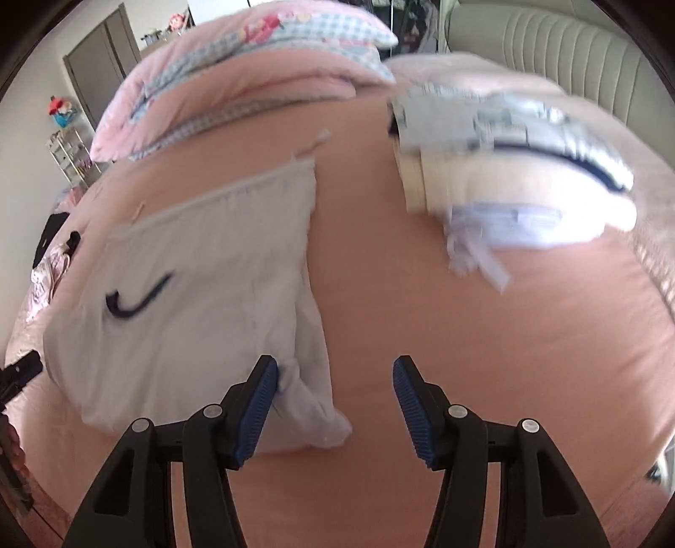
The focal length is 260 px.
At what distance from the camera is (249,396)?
82 mm

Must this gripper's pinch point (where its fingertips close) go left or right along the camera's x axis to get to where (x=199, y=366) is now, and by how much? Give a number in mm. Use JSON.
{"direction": "left", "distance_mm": 102}

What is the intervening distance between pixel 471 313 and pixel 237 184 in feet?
0.99

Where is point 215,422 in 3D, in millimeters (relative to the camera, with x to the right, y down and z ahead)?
(-39, 41, 67)

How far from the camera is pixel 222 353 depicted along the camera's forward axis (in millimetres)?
166

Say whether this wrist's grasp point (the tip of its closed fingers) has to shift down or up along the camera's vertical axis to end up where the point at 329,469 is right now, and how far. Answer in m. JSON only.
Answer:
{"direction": "down", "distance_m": 0.062}

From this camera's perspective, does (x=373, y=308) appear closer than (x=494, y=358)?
No

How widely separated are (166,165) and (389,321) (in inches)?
24.71

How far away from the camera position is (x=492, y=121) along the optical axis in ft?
0.40

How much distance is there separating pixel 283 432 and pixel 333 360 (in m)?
0.05

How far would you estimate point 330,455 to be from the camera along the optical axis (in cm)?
12.3

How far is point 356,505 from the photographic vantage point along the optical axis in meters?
0.10

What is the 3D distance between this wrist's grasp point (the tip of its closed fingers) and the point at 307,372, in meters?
0.03

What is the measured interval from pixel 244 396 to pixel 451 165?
17.5 centimetres

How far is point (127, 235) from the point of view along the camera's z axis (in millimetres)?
314

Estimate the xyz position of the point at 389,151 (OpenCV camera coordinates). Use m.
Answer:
(0.064, -0.177, 0.290)

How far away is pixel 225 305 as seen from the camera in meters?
0.19

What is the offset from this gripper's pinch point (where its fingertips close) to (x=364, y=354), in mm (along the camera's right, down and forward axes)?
(14, 2, 26)

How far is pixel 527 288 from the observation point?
0.16m

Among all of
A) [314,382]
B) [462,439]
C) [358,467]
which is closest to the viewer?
[462,439]

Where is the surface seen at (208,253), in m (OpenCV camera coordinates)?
(-0.129, -0.038, 0.232)

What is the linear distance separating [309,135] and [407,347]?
1.200 ft

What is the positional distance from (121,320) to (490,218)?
366mm

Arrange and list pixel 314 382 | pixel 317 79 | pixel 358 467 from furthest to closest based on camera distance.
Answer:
pixel 317 79 > pixel 314 382 > pixel 358 467

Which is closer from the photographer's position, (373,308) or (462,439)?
(462,439)

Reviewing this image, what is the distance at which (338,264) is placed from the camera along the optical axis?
198 mm

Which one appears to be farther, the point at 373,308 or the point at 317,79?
the point at 317,79
